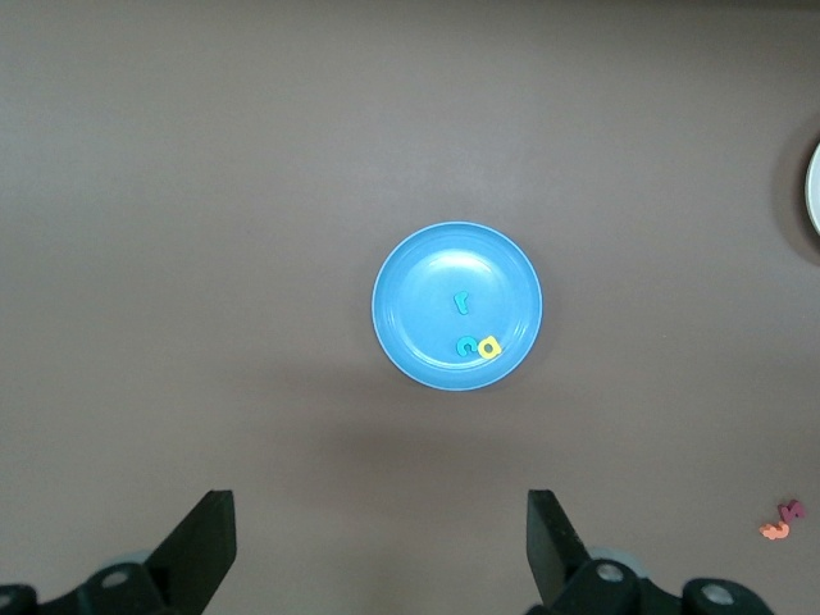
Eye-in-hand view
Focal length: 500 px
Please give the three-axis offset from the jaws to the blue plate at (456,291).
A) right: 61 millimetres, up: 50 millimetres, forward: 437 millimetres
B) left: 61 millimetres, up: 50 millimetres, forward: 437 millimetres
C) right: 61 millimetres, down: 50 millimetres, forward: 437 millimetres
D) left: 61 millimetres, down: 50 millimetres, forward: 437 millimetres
A)

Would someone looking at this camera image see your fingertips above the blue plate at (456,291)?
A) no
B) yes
A)

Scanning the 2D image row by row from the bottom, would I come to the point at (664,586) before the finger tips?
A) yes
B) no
A)

